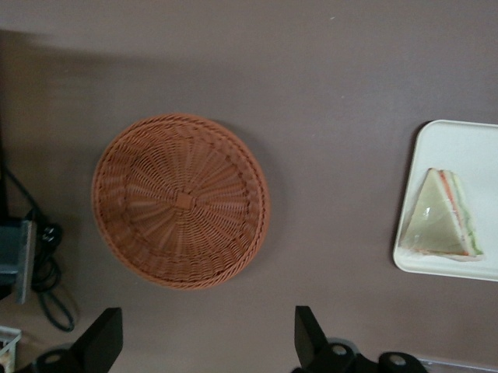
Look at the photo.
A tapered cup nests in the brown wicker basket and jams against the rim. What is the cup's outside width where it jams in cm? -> 27.3
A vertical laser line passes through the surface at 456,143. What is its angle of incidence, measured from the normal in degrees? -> 1
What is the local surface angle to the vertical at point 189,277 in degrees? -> 34
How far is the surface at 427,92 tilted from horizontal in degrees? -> 0
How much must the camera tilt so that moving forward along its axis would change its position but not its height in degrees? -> 79
